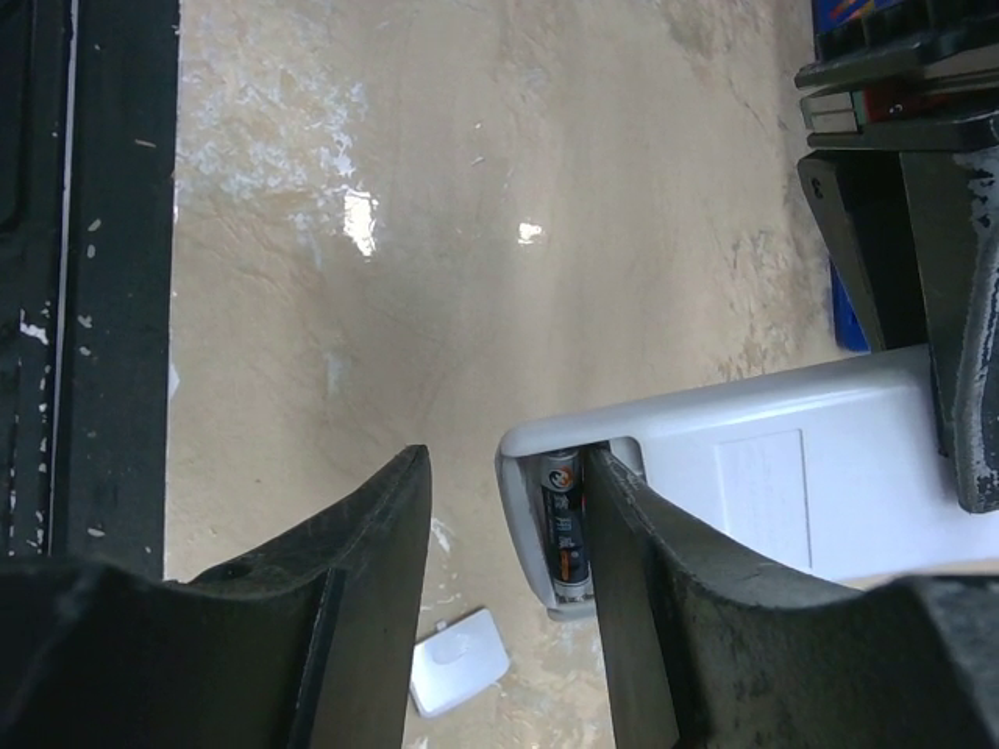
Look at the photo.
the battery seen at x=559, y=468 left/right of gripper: right
